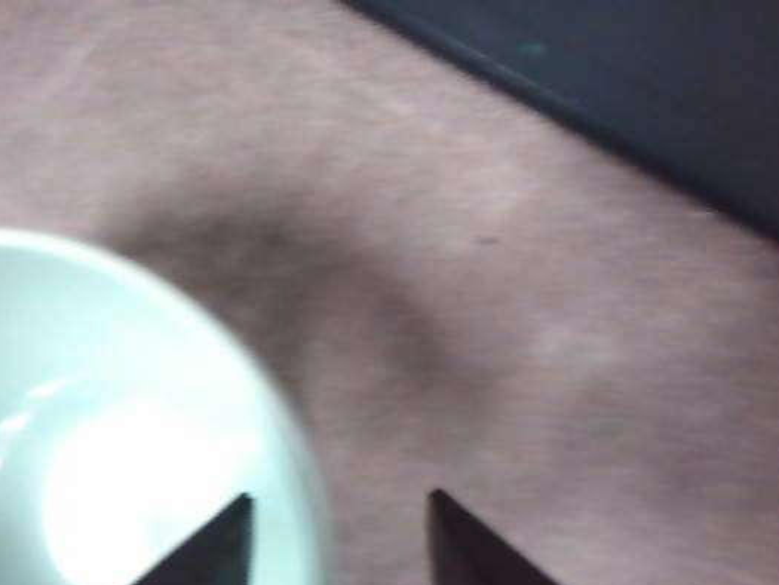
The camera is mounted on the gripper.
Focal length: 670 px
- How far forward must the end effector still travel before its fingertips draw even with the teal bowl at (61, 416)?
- 1.4 inches.
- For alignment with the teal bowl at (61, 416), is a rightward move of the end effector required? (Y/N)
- N.
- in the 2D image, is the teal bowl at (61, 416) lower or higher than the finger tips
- Higher.
